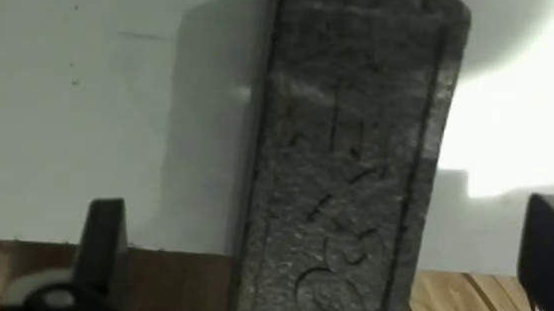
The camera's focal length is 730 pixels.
How much distance separates the camera from the duster located at 352,176? Roughly is fine.

22 centimetres

Could you work out the distance between the spot at pixel 89,13 and the duster located at 352,176? Roughly is fine.

10 centimetres

From the camera, how far is the spot at pixel 89,13? Roughly is fine.

23 centimetres

What distance is there between the spot at pixel 163,28 and the spot at pixel 300,154? Roughly is fine.

6 centimetres

